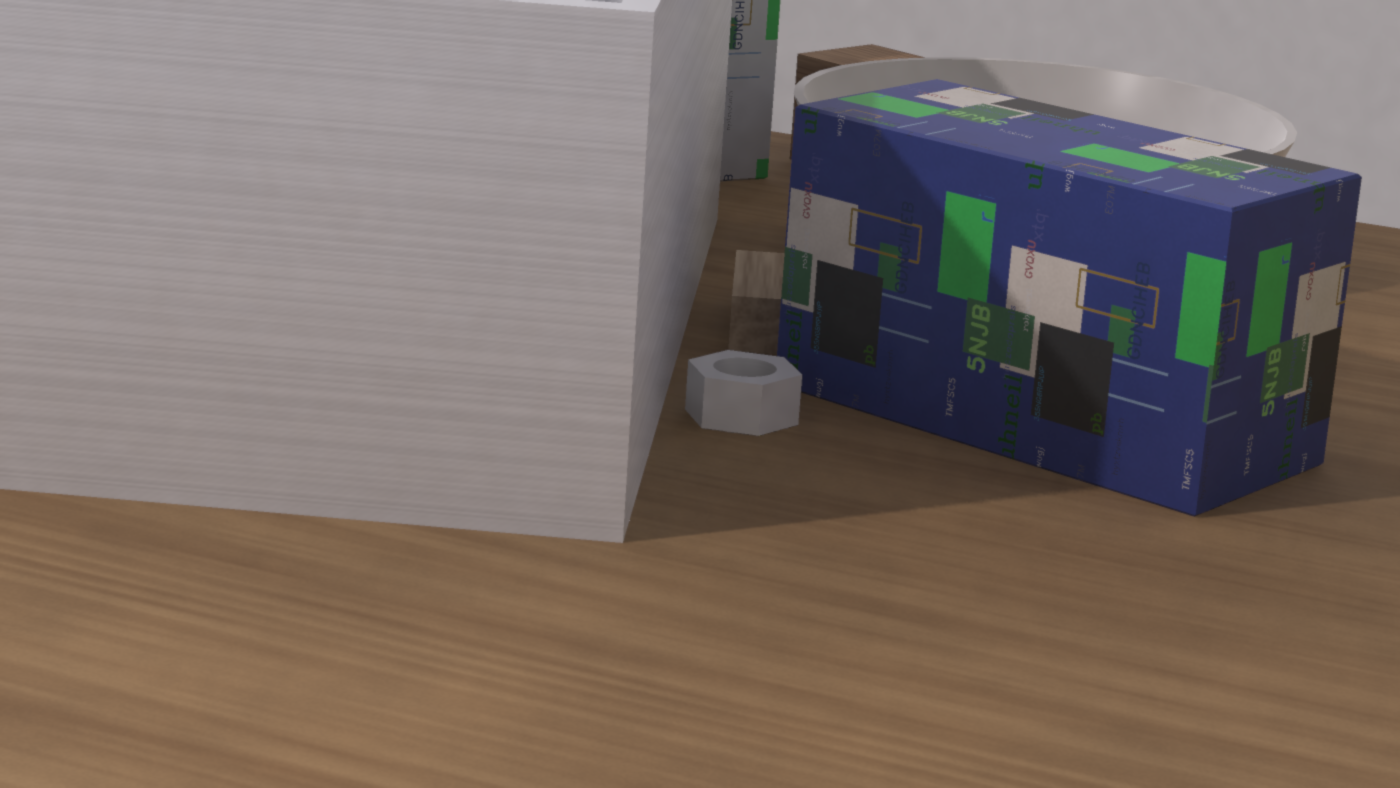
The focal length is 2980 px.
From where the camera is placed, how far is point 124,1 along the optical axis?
0.640 m

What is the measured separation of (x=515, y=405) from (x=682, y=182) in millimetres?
128

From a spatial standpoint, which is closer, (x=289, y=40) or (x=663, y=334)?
(x=289, y=40)

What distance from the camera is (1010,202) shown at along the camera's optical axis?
28.59 inches

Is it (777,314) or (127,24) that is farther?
(777,314)

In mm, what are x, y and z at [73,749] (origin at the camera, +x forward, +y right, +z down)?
(547, -115, 65)

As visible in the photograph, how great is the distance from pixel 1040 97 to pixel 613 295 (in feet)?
1.249

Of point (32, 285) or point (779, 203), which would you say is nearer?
point (32, 285)

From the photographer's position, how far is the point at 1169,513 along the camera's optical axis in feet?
2.331

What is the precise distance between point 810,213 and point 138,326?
18.9 cm

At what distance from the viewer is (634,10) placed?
2.074 feet

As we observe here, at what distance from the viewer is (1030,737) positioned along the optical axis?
58.0cm

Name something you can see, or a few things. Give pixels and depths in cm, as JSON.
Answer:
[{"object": "nut", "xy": [743, 392], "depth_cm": 74.4}]

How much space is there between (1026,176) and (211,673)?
0.247 metres

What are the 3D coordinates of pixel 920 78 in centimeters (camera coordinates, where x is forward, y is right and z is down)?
(99.2, 7.3, -10.5)

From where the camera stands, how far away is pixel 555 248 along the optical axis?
2.129 feet

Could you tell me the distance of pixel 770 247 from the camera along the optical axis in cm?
92.5

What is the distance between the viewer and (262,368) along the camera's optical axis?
0.662 metres
